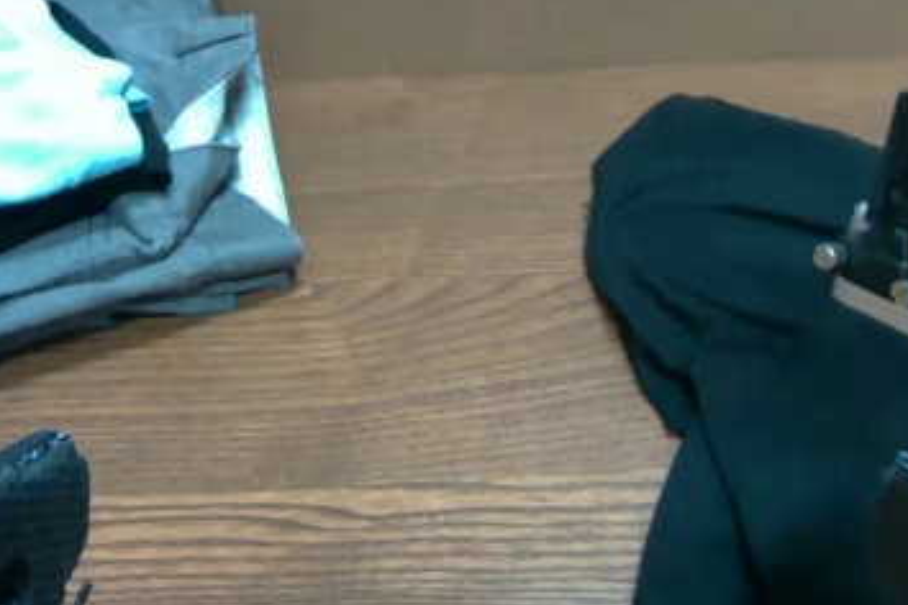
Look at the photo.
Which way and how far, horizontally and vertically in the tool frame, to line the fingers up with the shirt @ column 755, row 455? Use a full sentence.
The alignment correction needed for the shirt @ column 755, row 455 in the gripper frame is 9.6cm right and 14.5cm down.
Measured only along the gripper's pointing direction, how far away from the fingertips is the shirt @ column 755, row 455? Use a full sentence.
The axial distance from the jaws to the shirt @ column 755, row 455 is 15.4cm.
